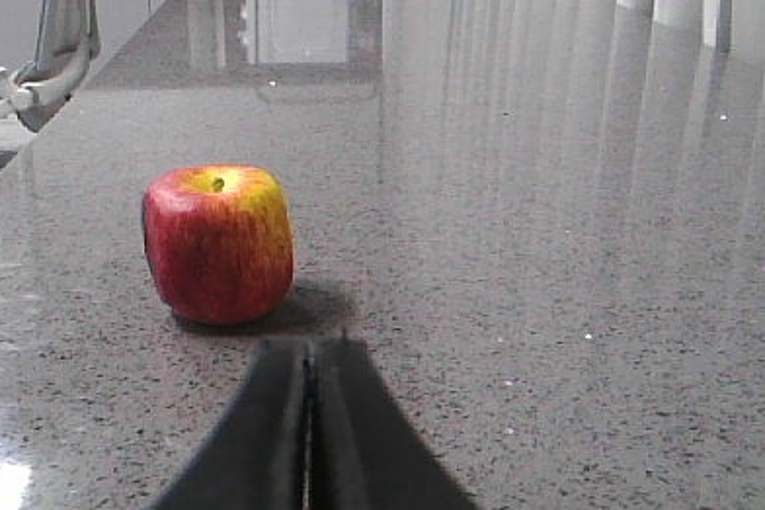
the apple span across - 0.066 m
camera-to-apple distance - 0.415 m
